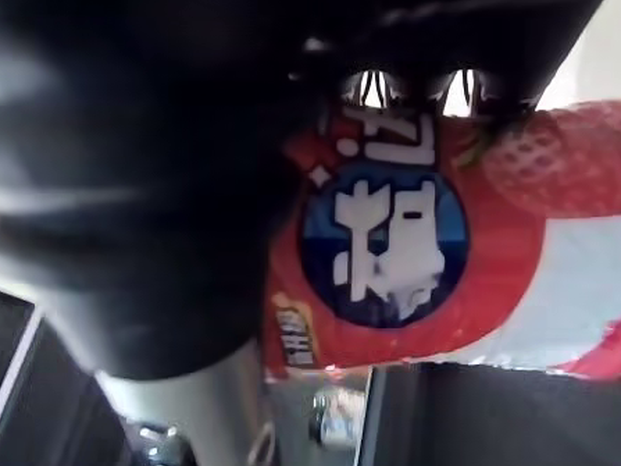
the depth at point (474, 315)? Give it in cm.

Roughly 8.3 cm.

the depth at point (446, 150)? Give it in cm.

Roughly 8.5 cm.

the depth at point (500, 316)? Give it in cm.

Roughly 8.3 cm.

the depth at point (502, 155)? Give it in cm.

Roughly 8.4 cm.

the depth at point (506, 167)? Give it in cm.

Roughly 8.3 cm.

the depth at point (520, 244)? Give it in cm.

Roughly 8.1 cm.

